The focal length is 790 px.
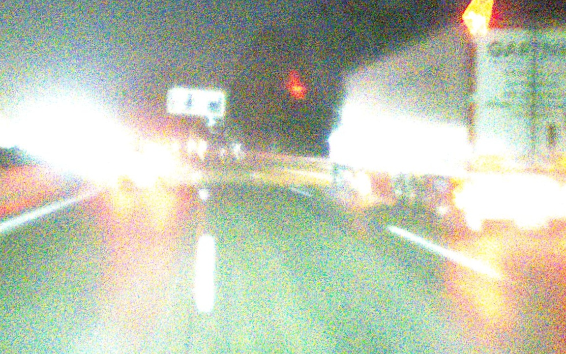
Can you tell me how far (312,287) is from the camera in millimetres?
9043

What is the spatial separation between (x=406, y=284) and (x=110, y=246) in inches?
213

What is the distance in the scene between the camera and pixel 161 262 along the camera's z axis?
1082 cm

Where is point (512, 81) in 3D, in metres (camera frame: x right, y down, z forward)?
(4.07, -1.62, 14.21)

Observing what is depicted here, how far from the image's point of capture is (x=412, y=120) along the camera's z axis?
764 inches

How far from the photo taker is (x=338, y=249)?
495 inches

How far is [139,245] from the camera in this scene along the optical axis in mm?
12711

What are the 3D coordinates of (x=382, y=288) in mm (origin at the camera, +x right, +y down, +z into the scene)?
(1114, 1186, 9006)

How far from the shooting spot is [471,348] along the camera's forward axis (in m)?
6.38

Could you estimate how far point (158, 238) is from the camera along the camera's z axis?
44.8 feet

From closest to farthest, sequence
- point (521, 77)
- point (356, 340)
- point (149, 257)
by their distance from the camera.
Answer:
point (356, 340) < point (149, 257) < point (521, 77)

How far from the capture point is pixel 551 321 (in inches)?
298

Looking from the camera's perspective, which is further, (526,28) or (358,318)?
(526,28)

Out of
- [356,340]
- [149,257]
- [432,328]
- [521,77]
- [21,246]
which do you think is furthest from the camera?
[521,77]

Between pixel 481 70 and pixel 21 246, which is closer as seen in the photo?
pixel 21 246

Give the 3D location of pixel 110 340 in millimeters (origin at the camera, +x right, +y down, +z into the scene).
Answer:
(-1396, 1263, 6439)

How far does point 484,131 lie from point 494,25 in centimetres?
178

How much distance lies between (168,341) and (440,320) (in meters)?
2.58

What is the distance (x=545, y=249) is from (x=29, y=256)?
28.7 feet

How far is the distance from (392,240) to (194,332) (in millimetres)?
7410

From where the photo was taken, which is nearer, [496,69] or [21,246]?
[21,246]

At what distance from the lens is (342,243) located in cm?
1328

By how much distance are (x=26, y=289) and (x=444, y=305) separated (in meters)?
4.48
